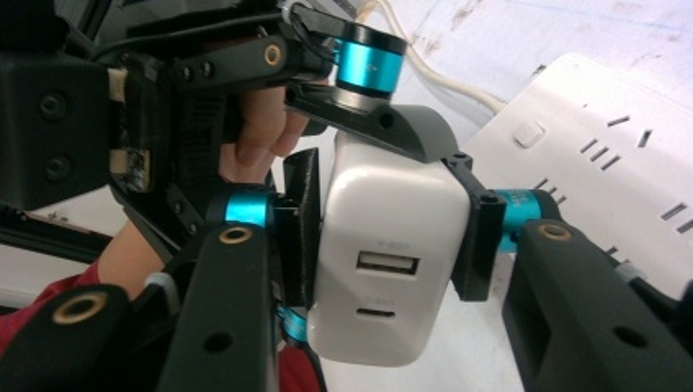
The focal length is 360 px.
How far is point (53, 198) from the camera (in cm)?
11.4
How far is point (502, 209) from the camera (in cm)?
8.2
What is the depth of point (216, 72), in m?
0.104
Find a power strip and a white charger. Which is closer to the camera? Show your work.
Power strip: pixel (587, 141), depth ≈ 15.6 cm
White charger: pixel (396, 218), depth ≈ 8.0 cm
Depths: 8.0 < 15.6
Answer: white charger
